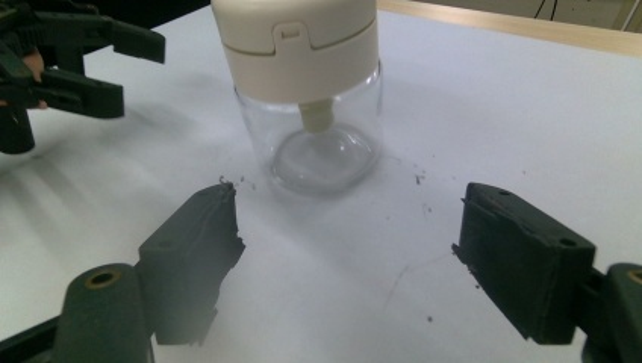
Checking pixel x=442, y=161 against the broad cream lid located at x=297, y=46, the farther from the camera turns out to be pixel x=442, y=161.
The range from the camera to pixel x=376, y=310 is 0.153 m.
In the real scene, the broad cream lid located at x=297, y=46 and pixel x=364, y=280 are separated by 0.115 m, point to point.
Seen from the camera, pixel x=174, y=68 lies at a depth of 0.370 m.
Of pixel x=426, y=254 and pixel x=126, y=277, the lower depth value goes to pixel x=126, y=277.
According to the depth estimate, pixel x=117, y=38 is 0.263 m from the camera.
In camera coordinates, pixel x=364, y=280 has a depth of 0.165 m.
